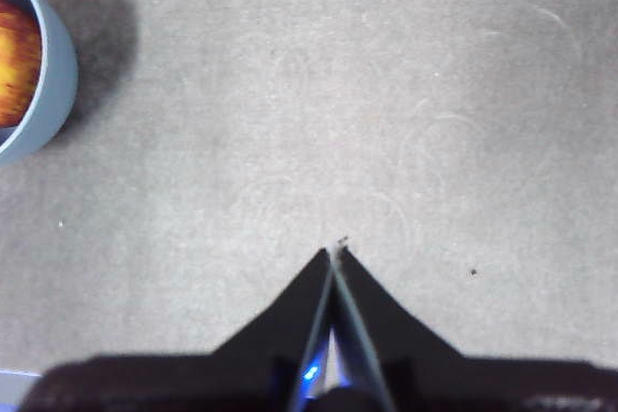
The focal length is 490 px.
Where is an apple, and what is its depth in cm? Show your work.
Pixel: (8, 33)
Edges: (9, 3), (9, 125)
Span in pixels = 125 - 3 = 122 px
Actual span ~ 6.6 cm
Depth = focal length * actual span / span in pixels = 490 * 6.6 / 122 = 26.5 cm
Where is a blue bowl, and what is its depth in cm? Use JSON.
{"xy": [15, 147], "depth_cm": 25.6}
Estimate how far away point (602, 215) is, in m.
0.250
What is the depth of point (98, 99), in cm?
30.5
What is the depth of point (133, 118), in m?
0.300
